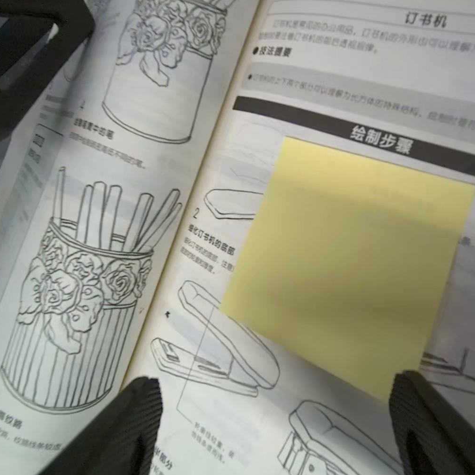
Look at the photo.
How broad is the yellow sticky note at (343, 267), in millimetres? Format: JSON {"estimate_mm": 82}
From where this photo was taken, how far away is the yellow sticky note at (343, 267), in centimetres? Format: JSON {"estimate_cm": 13}
